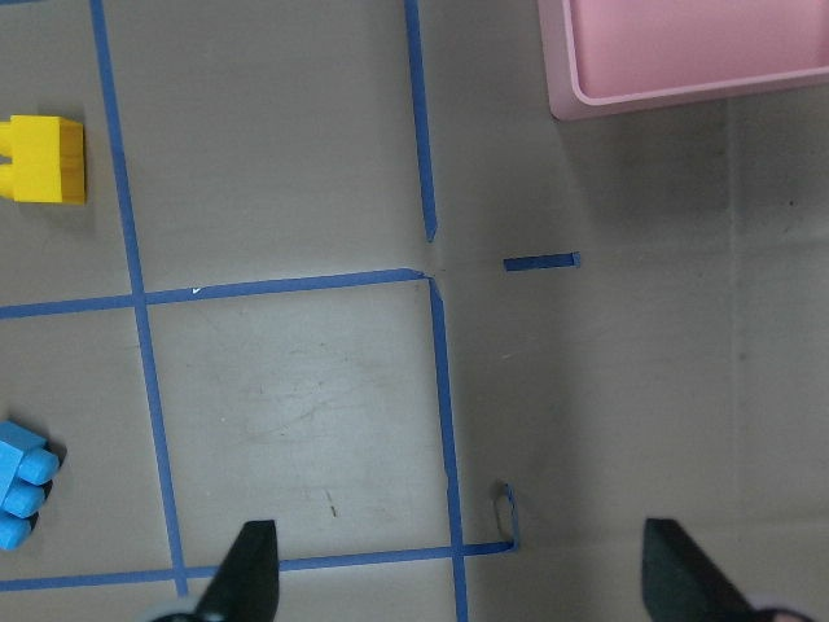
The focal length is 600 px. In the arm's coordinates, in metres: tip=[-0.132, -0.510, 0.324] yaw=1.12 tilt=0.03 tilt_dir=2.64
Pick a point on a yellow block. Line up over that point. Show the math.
Yellow block: at (45, 157)
Spot straight below the gripper: (436, 350)
Error right in the image ≈ -0.286 m
Error up in the image ≈ 0.156 m
Image right, in the arm's axes = (cos(yaw), sin(yaw)) = (cos(1.12), sin(1.12)) = (0.436, 0.900)
Image up, in the arm's axes = (-sin(yaw), cos(yaw)) = (-0.900, 0.436)
Move = error right × image right + error up × image up = -0.286 × (0.436, 0.900) + 0.156 × (-0.900, 0.436) = (-0.265, -0.189) m
New position = tip + move = (-0.132, -0.510) + (-0.265, -0.189) = (-0.397, -0.699) m
Length of the move = √((-0.265)² + (-0.189)²) = 0.325 m
Lined up before moving (within 0.02 m)? 0.325 ≥ 0.02, so no
